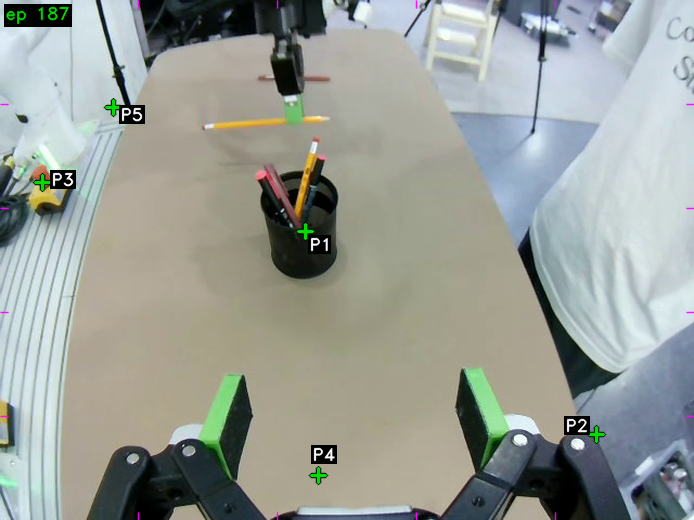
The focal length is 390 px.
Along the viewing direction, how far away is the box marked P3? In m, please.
0.630m.
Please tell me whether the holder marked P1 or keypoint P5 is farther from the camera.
Keypoint P5.
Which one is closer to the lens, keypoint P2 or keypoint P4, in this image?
Keypoint P4.
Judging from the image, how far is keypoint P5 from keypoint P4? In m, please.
2.024m.
